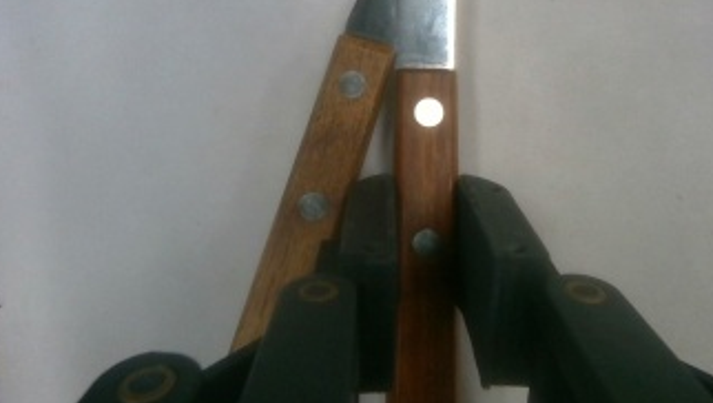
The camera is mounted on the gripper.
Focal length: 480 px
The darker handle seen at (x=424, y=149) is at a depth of 8.9cm.
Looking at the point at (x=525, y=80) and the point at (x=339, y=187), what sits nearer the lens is the point at (x=339, y=187).
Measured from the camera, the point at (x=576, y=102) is 11.0cm away.
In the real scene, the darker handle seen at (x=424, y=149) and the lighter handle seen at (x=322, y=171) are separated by 2.0cm, point to point.
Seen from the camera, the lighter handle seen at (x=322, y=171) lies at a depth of 9.3cm.
